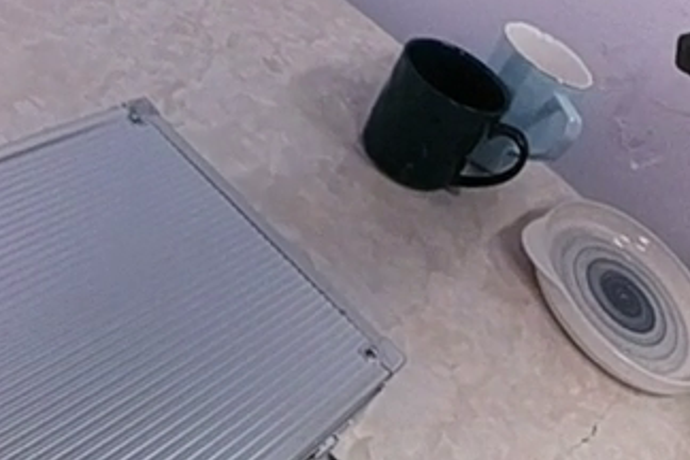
Question: To get the pale-blue mug at pixel column 539, row 69 centred in the shot as soon as possible, should the camera turn right or left?
Answer: right

Question: Pushed sideways the short way to the frame's border, which border does the pale-blue mug at pixel column 539, row 69 hit, right or left?
Answer: right

